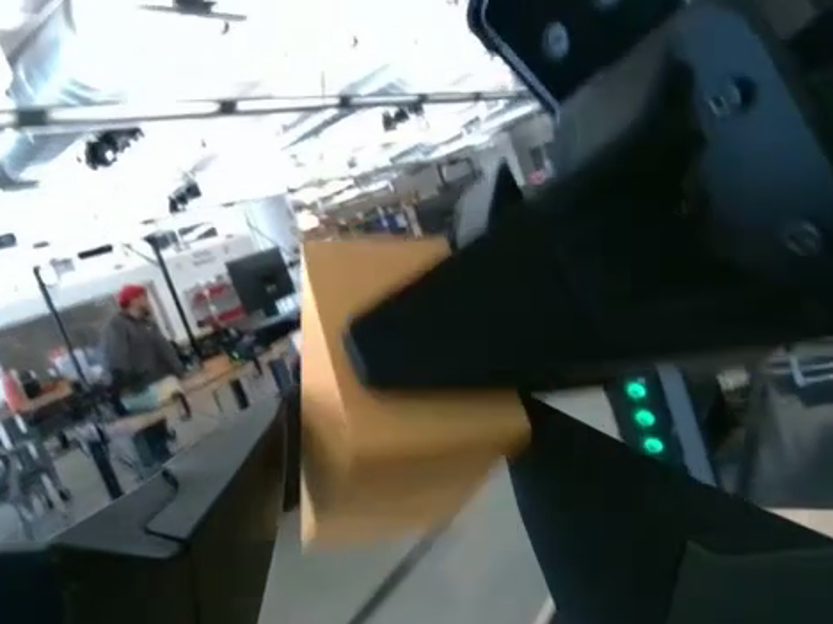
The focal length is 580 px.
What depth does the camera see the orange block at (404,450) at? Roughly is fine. 9 centimeters
